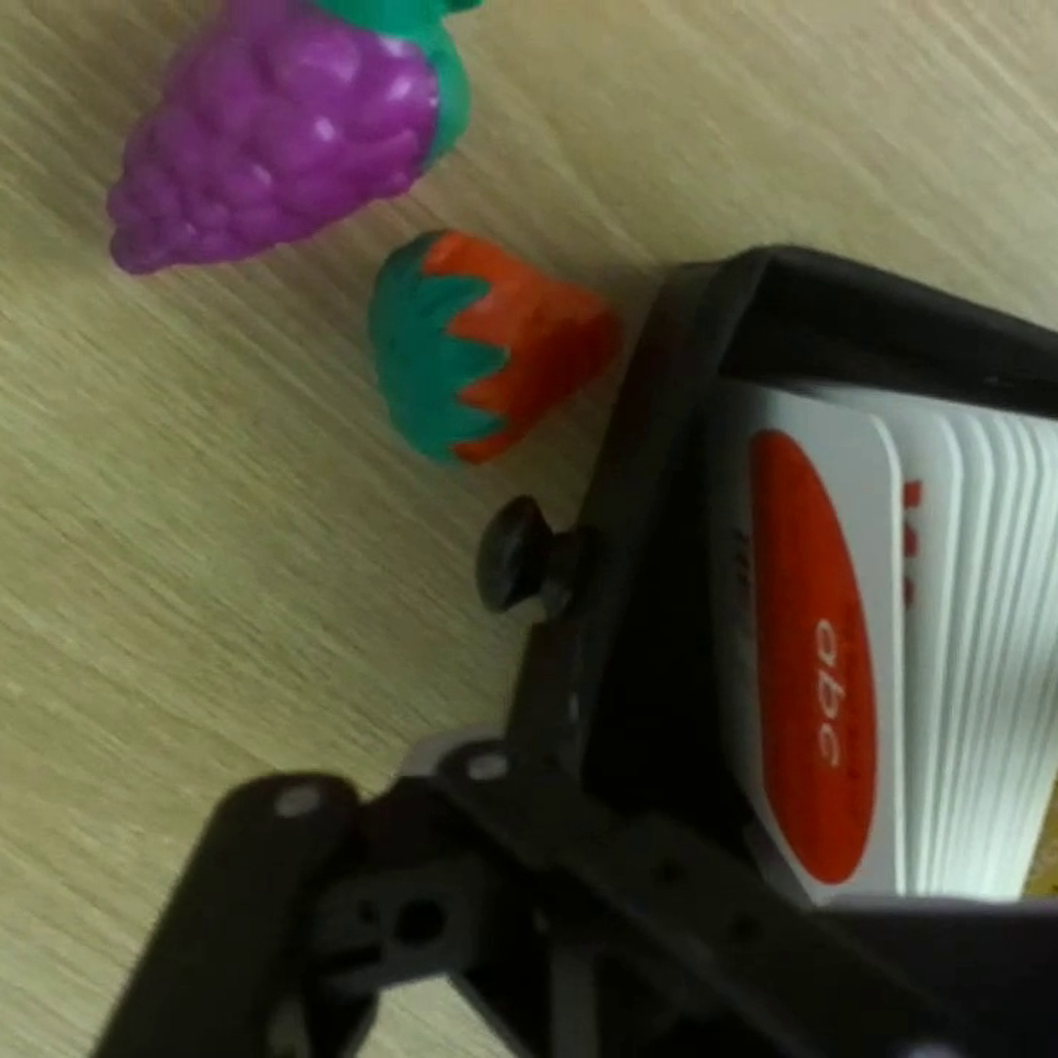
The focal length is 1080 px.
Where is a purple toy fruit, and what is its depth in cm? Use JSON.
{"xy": [310, 115], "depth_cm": 18.4}
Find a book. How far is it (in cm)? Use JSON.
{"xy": [917, 523], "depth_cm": 15.4}
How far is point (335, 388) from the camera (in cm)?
23.5
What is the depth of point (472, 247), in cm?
20.1
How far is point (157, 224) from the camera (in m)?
0.198
